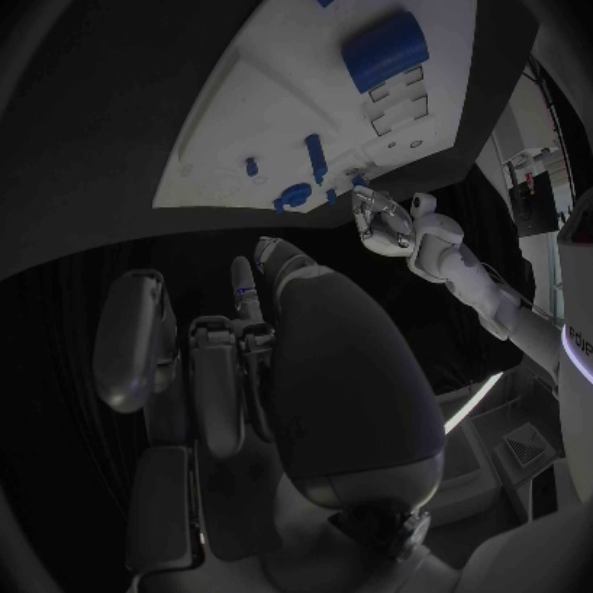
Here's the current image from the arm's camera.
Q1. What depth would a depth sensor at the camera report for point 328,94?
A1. 147 millimetres

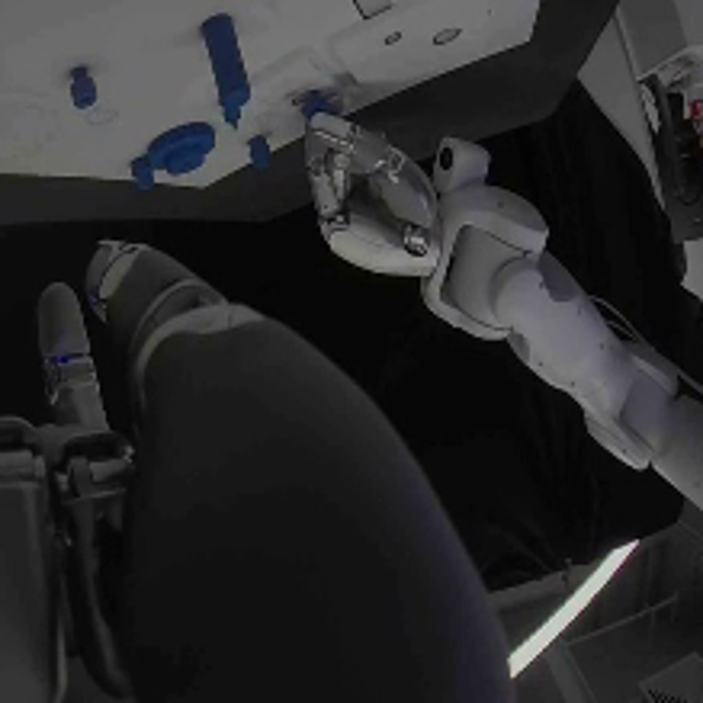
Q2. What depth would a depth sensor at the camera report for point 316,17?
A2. 243 millimetres

